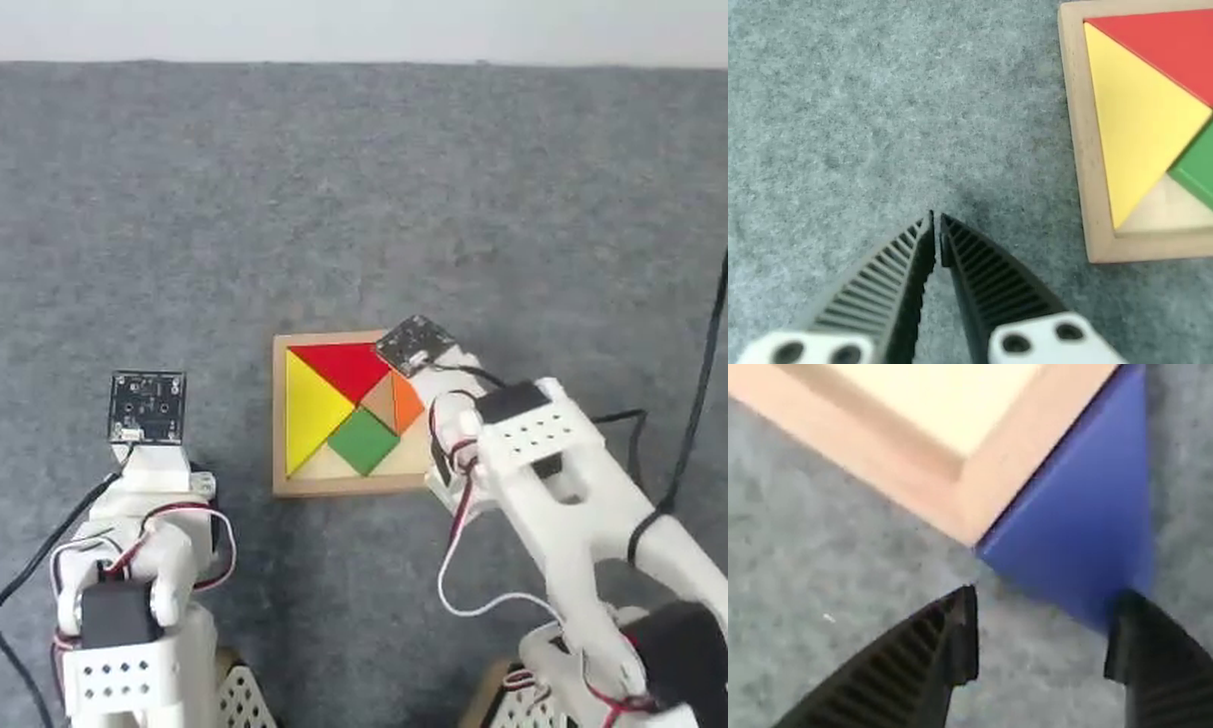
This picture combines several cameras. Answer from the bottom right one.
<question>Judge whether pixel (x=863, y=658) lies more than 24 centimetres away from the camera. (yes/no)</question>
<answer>no</answer>
